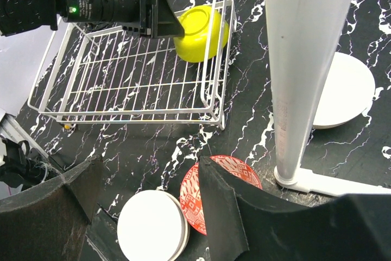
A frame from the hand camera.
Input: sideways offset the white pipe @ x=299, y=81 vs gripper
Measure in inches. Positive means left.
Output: -2.7
